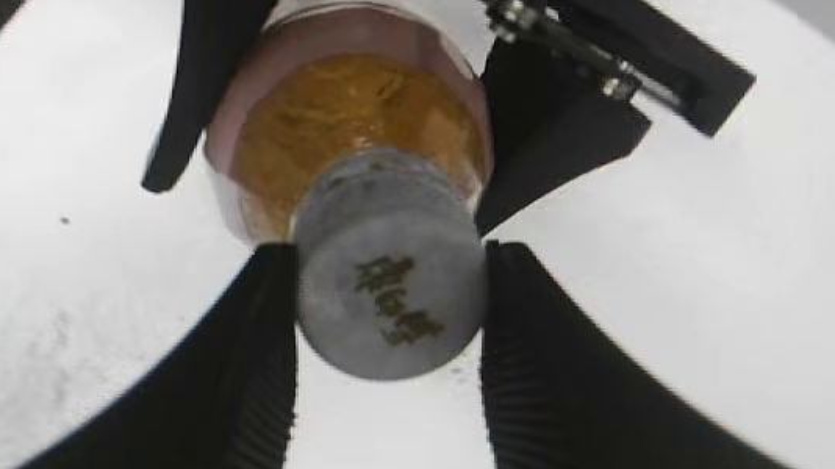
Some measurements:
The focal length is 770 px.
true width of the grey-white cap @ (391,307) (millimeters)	26
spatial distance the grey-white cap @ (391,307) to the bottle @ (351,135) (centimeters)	4.1
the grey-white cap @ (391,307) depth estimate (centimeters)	11.0
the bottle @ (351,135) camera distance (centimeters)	14.1
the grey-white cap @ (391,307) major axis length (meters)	0.037
